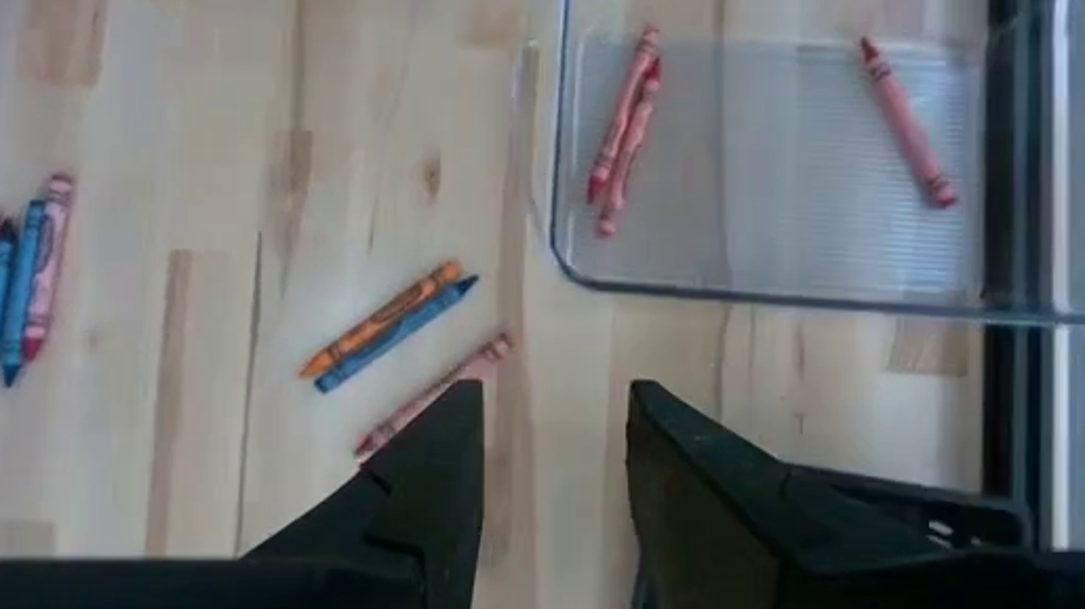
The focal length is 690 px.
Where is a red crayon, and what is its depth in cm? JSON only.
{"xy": [913, 138], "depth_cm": 33.4}
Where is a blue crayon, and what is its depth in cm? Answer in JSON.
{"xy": [5, 245], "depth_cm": 32.9}
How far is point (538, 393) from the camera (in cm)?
33.2
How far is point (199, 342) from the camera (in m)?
0.333
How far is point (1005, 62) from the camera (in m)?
0.335
